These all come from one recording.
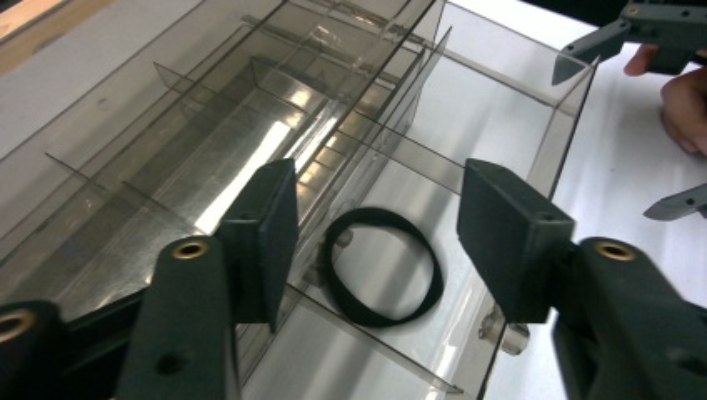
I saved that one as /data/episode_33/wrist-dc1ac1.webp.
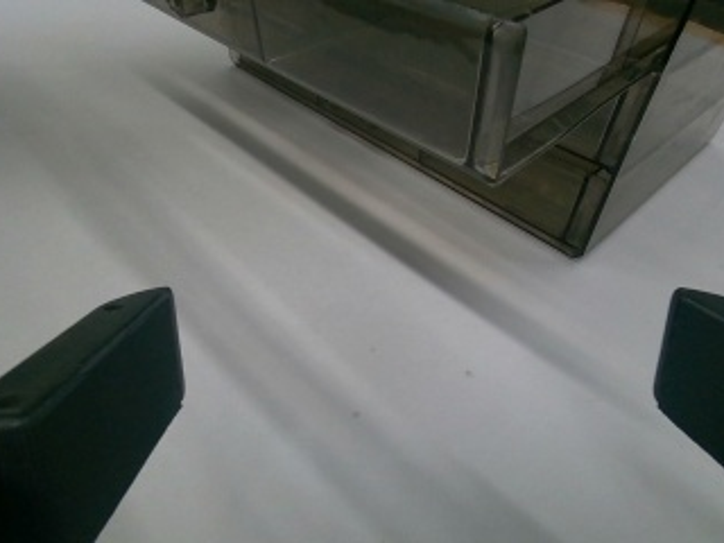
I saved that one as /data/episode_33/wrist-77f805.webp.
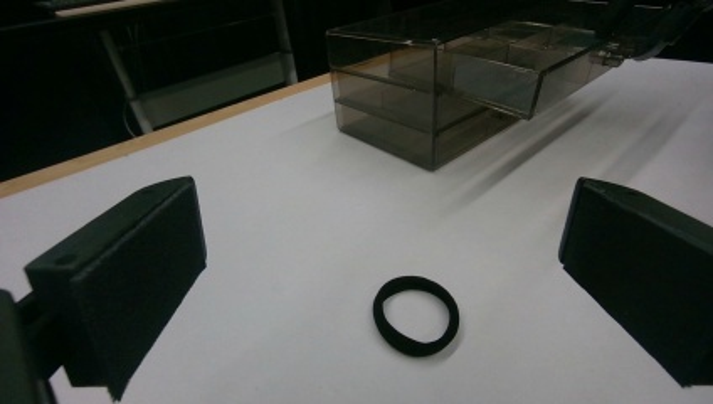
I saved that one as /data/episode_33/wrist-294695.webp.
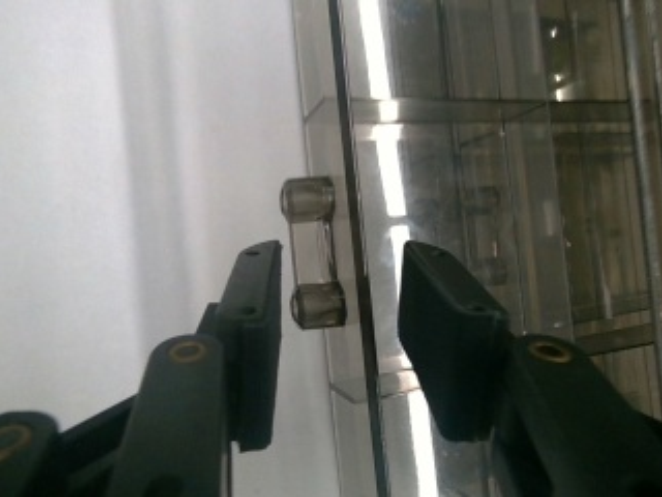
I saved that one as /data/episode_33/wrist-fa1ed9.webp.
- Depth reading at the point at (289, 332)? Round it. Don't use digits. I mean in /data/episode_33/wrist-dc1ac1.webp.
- Nineteen centimetres.
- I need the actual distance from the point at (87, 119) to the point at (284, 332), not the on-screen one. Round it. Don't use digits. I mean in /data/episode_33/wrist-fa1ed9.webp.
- Eleven centimetres.
